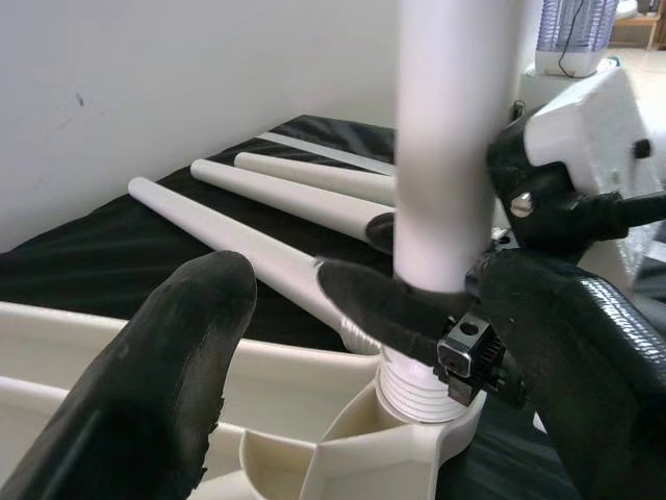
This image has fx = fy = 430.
[request] Between the spot at pixel (67, 110) and the spot at pixel (350, 410), what's the distance, in m?
[reply] about 0.478 metres
[request] please estimate depth for the spot at pixel (426, 384)
Measure in m.
[reply] about 0.196 metres
[request] How far away from the viewer does the spot at pixel (154, 305) sit, in m?
[reply] about 0.071 metres
[request] Can you tell how much farther the camera is from the spot at pixel (151, 182) than from the spot at pixel (483, 378), in m?
[reply] about 0.376 metres
[request] Looking at this photo, would you say the spot at pixel (469, 321) is nearer to the camera than the spot at pixel (350, 410)? Return a boolean.
[reply] true
[request] Give me the direct distance from the spot at pixel (154, 305) to the spot at pixel (483, 378). Measure in m.
[reply] about 0.128 metres
[request] How much distance separates the camera from the spot at pixel (67, 110), in m?
[reply] about 0.479 metres
[request] How far do you reckon the spot at pixel (469, 321) is from the spot at pixel (151, 182), in m?
[reply] about 0.485 metres
